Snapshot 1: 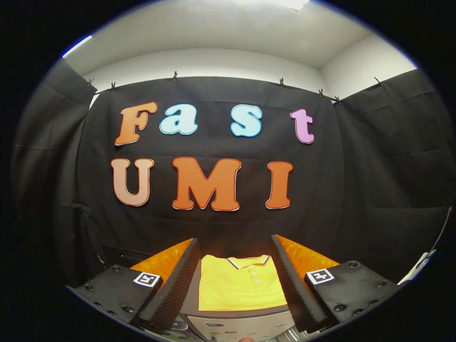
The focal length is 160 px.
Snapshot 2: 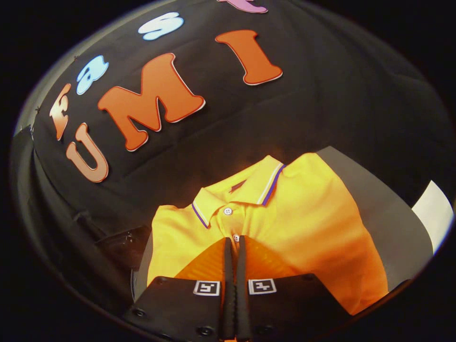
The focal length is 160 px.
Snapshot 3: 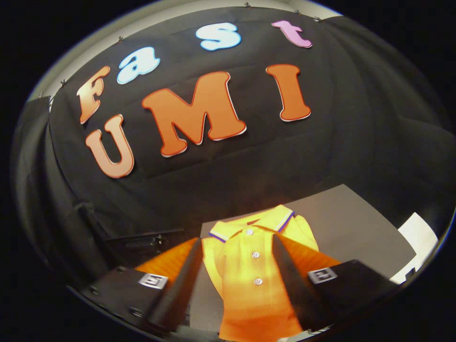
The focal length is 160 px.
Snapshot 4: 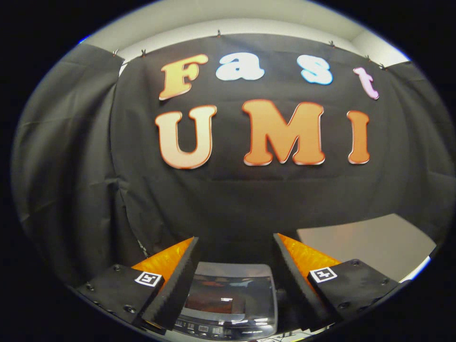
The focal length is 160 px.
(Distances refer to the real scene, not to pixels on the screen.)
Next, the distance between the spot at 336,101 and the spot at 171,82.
About 0.913 metres.
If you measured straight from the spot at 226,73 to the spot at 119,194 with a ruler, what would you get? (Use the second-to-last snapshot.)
About 0.906 metres.
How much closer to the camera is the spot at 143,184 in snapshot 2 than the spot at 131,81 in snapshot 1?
0.342 metres.
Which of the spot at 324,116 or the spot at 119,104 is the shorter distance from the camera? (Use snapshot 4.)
The spot at 324,116.
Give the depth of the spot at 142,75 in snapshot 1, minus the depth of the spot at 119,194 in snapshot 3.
0.275 metres.
